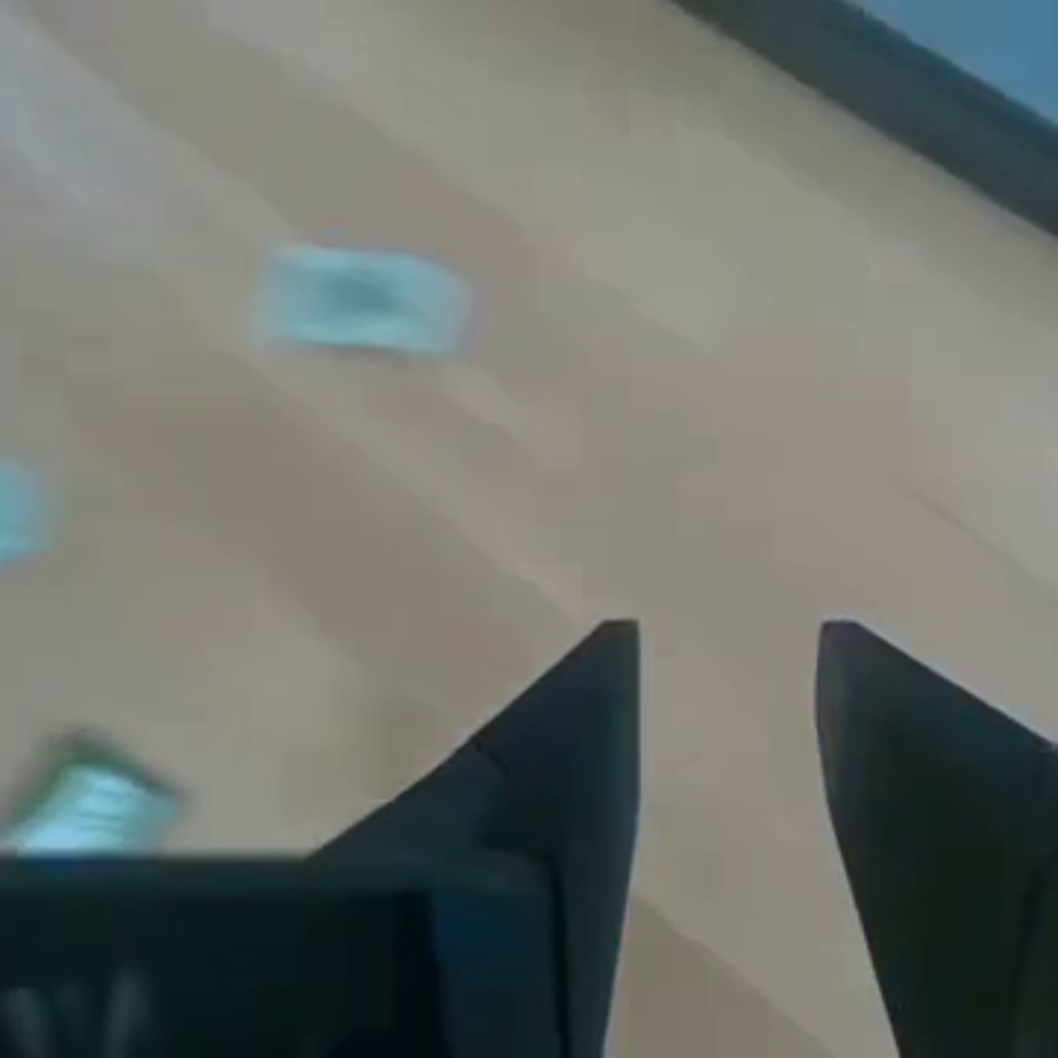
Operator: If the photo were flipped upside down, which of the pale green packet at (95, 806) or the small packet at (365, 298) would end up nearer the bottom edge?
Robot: the small packet
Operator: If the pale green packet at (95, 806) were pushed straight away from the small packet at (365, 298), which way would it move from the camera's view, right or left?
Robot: left
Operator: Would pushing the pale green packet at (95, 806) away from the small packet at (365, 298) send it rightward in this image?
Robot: no
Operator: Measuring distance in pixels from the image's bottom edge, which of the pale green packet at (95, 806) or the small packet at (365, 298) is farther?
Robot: the small packet
